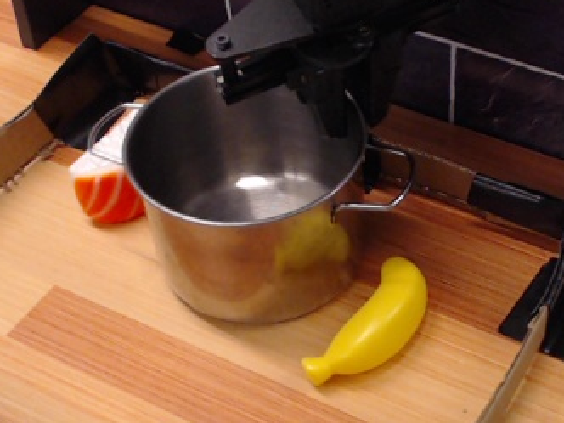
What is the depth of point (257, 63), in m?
0.388
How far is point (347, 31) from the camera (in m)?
0.376
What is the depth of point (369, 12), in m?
0.378
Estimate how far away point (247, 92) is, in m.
0.391
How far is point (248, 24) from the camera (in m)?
0.375
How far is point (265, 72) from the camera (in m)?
0.387
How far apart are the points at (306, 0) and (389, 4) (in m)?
0.034
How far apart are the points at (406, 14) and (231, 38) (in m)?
0.072
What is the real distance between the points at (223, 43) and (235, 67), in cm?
1.9
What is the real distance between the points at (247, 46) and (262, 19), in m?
0.014
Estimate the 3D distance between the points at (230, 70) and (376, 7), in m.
0.058
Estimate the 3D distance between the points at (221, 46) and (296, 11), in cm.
3.1
